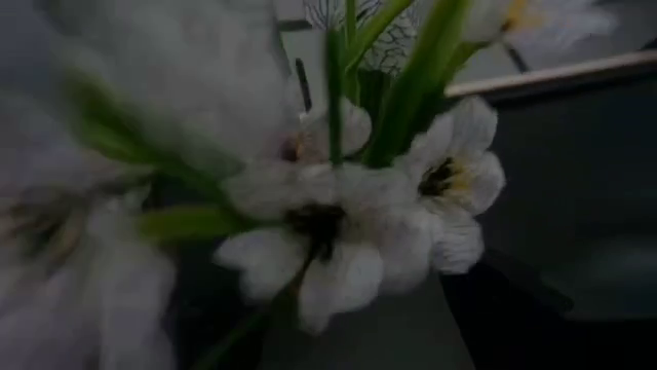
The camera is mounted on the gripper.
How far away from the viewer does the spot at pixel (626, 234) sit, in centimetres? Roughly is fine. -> ~38 cm.
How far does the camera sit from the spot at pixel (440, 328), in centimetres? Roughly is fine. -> ~30 cm.
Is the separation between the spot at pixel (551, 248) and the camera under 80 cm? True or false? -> True.
